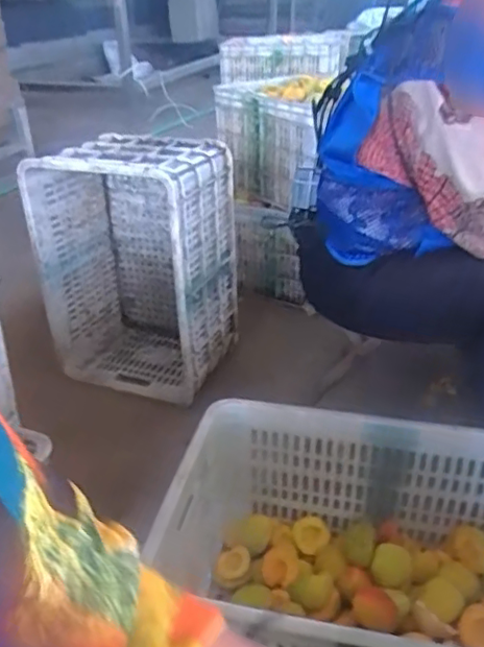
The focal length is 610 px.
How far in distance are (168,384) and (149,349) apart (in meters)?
0.18

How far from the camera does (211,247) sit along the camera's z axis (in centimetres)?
128.3

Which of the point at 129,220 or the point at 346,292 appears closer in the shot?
the point at 346,292

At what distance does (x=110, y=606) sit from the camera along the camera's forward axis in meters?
0.29

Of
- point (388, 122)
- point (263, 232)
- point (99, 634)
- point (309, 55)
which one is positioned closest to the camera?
point (99, 634)

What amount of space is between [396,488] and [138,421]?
648mm

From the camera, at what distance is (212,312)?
1.36 meters

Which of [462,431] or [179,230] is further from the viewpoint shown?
[179,230]

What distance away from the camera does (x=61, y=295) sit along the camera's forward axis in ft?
4.44

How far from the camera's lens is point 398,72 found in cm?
91.3

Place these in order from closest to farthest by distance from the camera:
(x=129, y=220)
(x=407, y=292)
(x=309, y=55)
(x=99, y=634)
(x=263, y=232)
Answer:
(x=99, y=634)
(x=407, y=292)
(x=129, y=220)
(x=263, y=232)
(x=309, y=55)

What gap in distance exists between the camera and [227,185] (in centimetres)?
131.8

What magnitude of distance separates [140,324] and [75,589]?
1.31 m

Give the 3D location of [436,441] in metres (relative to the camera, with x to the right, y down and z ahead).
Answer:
(0.270, 0.165, 0.842)

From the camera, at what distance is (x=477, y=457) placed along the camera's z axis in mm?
829

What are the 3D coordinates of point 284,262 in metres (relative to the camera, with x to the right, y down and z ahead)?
(0.112, -0.163, 1.641)

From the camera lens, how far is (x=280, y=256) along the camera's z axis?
64.48 inches

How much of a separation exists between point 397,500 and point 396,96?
23.17 inches

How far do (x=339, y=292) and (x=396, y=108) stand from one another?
1.140 ft

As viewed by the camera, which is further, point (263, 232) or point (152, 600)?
point (263, 232)

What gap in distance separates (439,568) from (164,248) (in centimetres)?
92.8

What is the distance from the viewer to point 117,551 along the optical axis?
0.32 metres

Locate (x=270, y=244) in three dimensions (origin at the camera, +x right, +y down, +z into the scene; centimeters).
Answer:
(7.6, -21.1, 164.4)
